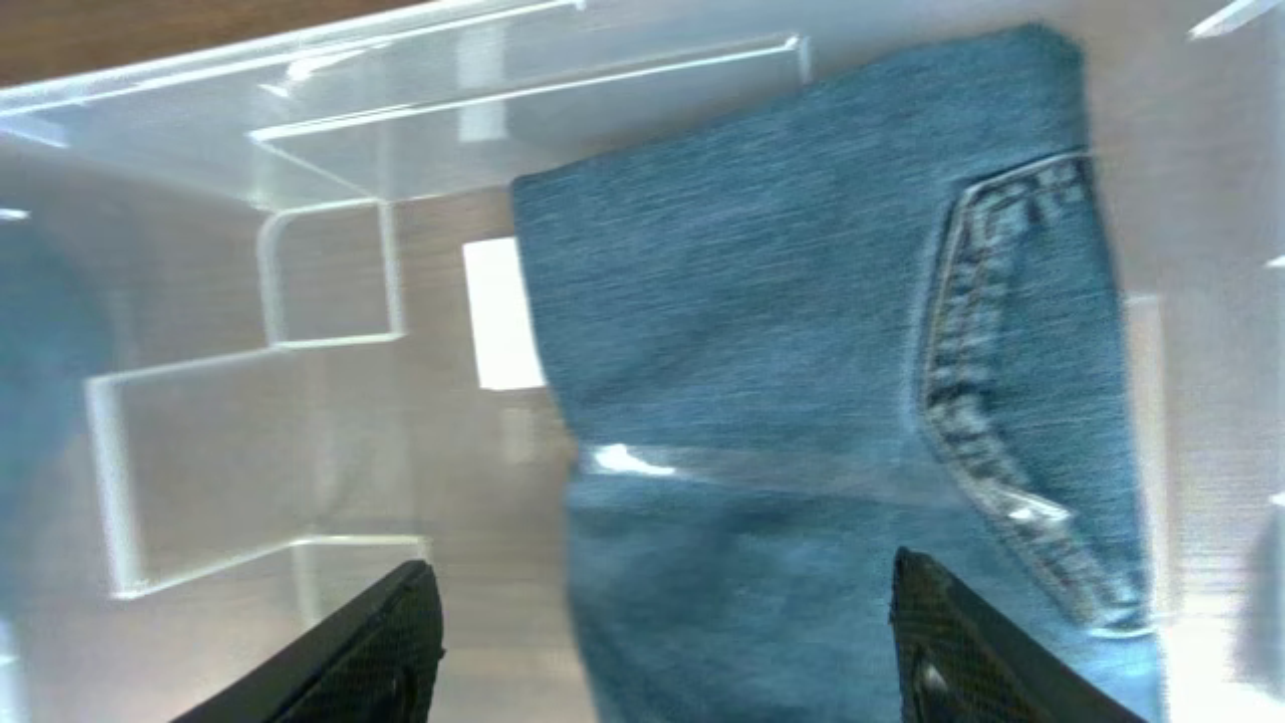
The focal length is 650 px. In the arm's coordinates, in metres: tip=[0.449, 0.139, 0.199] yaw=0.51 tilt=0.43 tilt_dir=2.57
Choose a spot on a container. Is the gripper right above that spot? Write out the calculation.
Container: pixel (292, 432)
Going straight down, the gripper lands at: (734, 415)
Gap right in the image ≈ -0.228 m
Gap up in the image ≈ -0.017 m
Image right, in the arm's axes = (cos(yaw), sin(yaw)) = (cos(0.51), sin(0.51)) = (0.873, 0.488)
Image up, in the arm's axes = (-sin(yaw), cos(yaw)) = (-0.488, 0.873)
Move = gap right × image right + gap up × image up = -0.228 × (0.873, 0.488) + (-0.017) × (-0.488, 0.873) = (-0.191, -0.126) m
Goal = tip + move = (0.449, 0.139) + (-0.191, -0.126) = (0.258, 0.013) m
Distance to move = √((-0.191)² + (-0.126)²) = 0.229 m
Lined up (within 0.02 m)? 0.229 ≥ 0.02, so no
